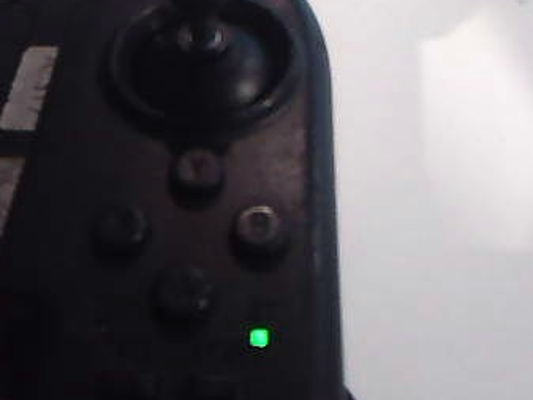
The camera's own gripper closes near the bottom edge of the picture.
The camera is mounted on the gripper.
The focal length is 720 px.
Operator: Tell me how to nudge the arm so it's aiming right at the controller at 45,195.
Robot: 1.8 cm to the left and 2.4 cm up in the gripper's frame.
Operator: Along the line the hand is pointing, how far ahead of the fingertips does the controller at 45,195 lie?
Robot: 1.2 cm from the fingertips.
